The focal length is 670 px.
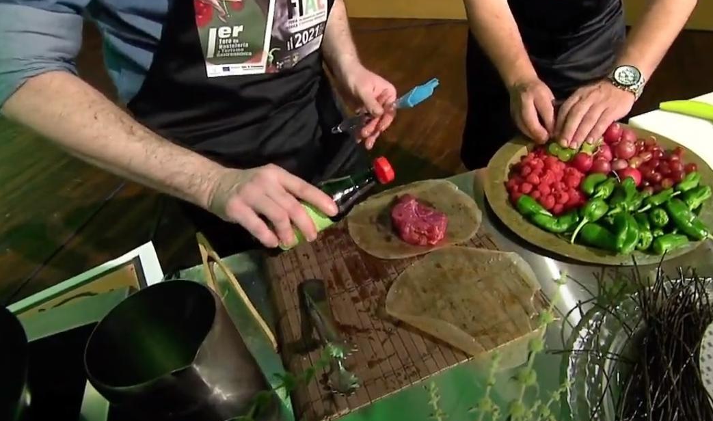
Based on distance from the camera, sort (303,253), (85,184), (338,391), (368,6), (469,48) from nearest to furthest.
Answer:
1. (338,391)
2. (303,253)
3. (469,48)
4. (85,184)
5. (368,6)

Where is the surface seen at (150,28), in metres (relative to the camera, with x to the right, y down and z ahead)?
(-0.32, -0.28, 1.04)

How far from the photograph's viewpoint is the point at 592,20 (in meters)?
1.43

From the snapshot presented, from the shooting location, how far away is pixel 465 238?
975 millimetres

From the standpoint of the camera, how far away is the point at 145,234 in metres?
2.38

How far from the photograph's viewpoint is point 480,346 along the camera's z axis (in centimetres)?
81

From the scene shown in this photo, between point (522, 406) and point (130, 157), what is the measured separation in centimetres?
65

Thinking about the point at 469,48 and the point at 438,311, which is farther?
the point at 469,48

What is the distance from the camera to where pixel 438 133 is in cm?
268

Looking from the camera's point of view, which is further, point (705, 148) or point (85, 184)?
point (85, 184)

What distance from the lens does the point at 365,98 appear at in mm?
1210

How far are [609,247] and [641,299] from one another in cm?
15

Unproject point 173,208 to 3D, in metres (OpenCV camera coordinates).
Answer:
(-0.67, -0.01, 2.47)

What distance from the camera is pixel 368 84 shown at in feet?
4.02

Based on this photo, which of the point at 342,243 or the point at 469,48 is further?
the point at 469,48

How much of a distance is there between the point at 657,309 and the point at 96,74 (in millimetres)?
2993

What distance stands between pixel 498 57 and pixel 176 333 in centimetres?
87

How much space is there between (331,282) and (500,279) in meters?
0.23

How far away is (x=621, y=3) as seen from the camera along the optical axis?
1519mm

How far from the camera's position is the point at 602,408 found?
72 cm

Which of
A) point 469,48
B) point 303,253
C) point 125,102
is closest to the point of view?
point 303,253

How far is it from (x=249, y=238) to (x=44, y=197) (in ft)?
5.48

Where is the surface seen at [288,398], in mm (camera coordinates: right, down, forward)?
(-78, 218, 785)
